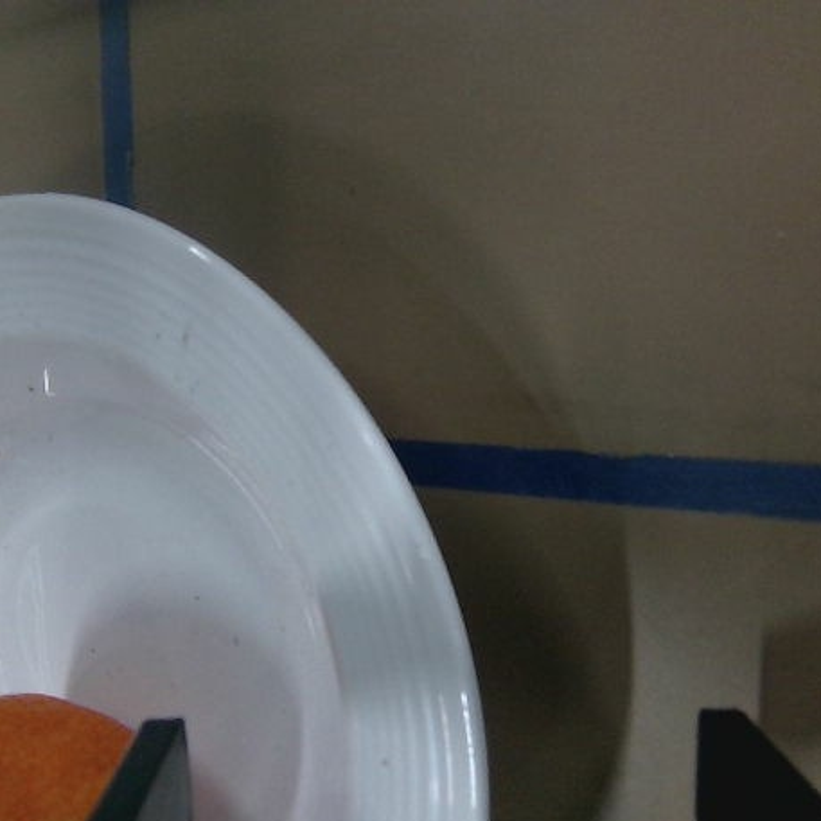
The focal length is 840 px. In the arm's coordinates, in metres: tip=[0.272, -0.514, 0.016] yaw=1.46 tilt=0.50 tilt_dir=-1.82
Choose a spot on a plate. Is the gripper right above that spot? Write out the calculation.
Plate: at (94, 484)
Spot straight below the gripper: (437, 732)
Offset right in the image ≈ -0.099 m
Offset up in the image ≈ 0.044 m
Image right, in the arm's axes = (cos(yaw), sin(yaw)) = (cos(1.46), sin(1.46)) = (0.111, 0.994)
Image up, in the arm's axes = (-sin(yaw), cos(yaw)) = (-0.994, 0.111)
Move = offset right × image right + offset up × image up = -0.099 × (0.111, 0.994) + 0.044 × (-0.994, 0.111) = (-0.055, -0.094) m
New position = tip + move = (0.272, -0.514) + (-0.055, -0.094) = (0.217, -0.608) m
Distance to move = √((-0.055)² + (-0.094)²) = 0.109 m
Lined up (within 0.02 m)? 0.109 ≥ 0.02, so no
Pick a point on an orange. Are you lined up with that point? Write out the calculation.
Orange: at (9, 764)
Spot straight below the gripper: (437, 732)
Offset right in the image ≈ -0.087 m
Offset up in the image ≈ -0.012 m
Image right, in the arm's axes = (cos(yaw), sin(yaw)) = (cos(1.46), sin(1.46)) = (0.111, 0.994)
Image up, in the arm's axes = (-sin(yaw), cos(yaw)) = (-0.994, 0.111)
Move = offset right × image right + offset up × image up = -0.087 × (0.111, 0.994) + (-0.012) × (-0.994, 0.111) = (0.002, -0.088) m
New position = tip + move = (0.272, -0.514) + (0.002, -0.088) = (0.274, -0.602) m
Distance to move = √(0.002² + (-0.088)²) = 0.088 m
Lined up (within 0.02 m)? 0.088 ≥ 0.02, so no
